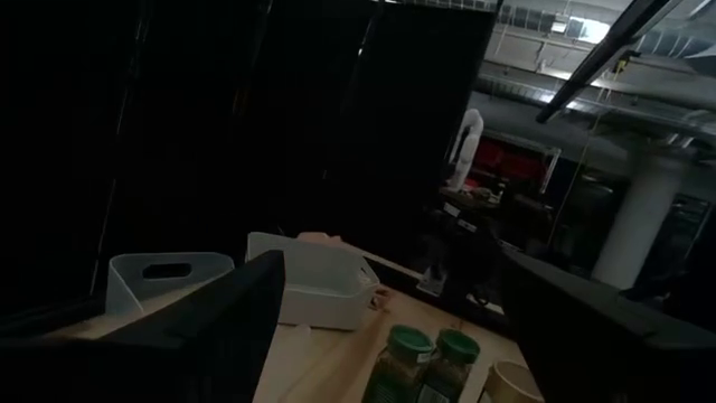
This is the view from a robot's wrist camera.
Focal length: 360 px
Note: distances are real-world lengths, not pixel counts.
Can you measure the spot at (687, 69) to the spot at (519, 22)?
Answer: Measured point to point, the spot at (687, 69) and the spot at (519, 22) are 1.56 meters apart.
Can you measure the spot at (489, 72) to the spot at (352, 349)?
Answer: Measured point to point, the spot at (489, 72) and the spot at (352, 349) are 4.70 meters apart.
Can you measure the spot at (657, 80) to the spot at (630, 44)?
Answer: Measured point to point, the spot at (657, 80) and the spot at (630, 44) are 1.25 meters apart.
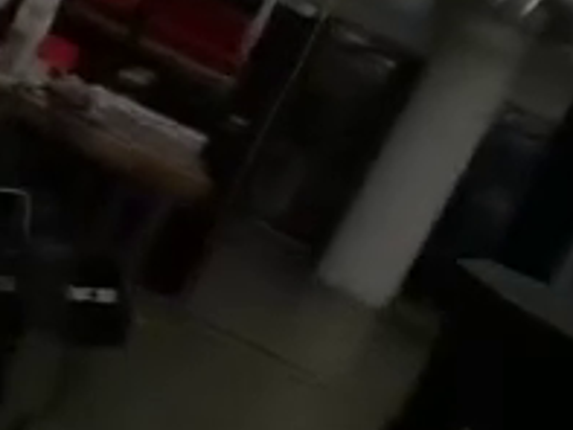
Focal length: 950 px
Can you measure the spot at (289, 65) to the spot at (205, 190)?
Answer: Measured point to point, the spot at (289, 65) and the spot at (205, 190) are 2.08 meters apart.
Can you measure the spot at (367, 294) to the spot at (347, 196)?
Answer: Measured point to point, the spot at (367, 294) and the spot at (347, 196) are 0.52 meters apart.
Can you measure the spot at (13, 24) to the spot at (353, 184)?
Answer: Measured point to point, the spot at (13, 24) and the spot at (353, 184) are 2.67 meters apart.
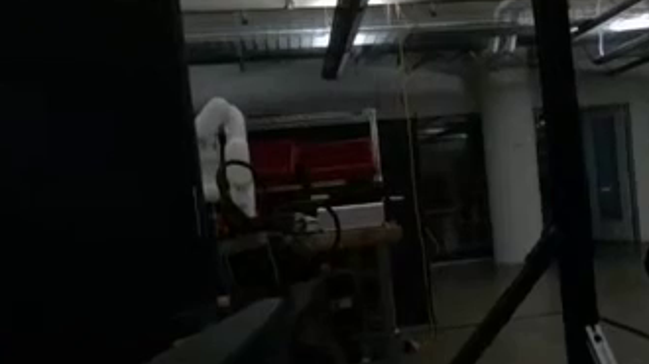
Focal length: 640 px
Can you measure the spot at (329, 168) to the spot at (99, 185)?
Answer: Measured point to point, the spot at (329, 168) and the spot at (99, 185) are 2.21 meters apart.
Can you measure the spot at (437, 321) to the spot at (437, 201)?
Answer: Measured point to point, the spot at (437, 321) and the spot at (437, 201) are 1.16 meters apart.
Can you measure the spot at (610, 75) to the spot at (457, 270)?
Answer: Measured point to point, the spot at (610, 75) and the spot at (457, 270) are 2.01 meters apart.
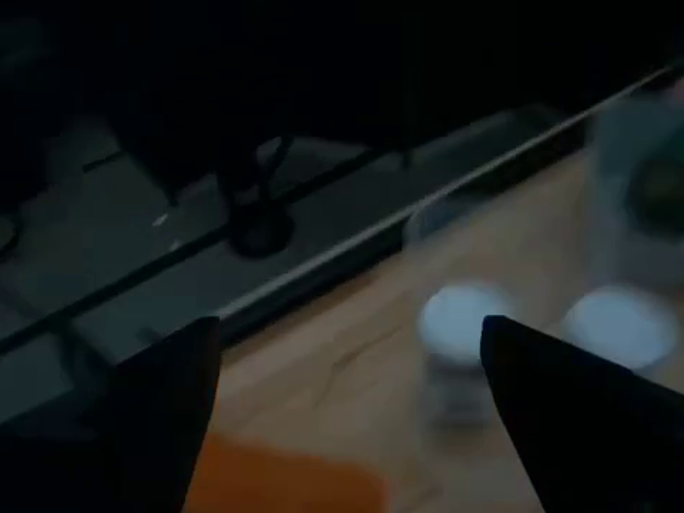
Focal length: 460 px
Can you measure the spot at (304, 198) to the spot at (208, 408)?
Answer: Measured point to point, the spot at (304, 198) and the spot at (208, 408) are 1.68 meters apart.
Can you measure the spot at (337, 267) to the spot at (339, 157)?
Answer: Measured point to point, the spot at (337, 267) and the spot at (339, 157) are 1.52 meters apart.
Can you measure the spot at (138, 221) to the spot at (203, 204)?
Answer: Measured point to point, the spot at (138, 221) and the spot at (203, 204) are 0.26 meters apart.
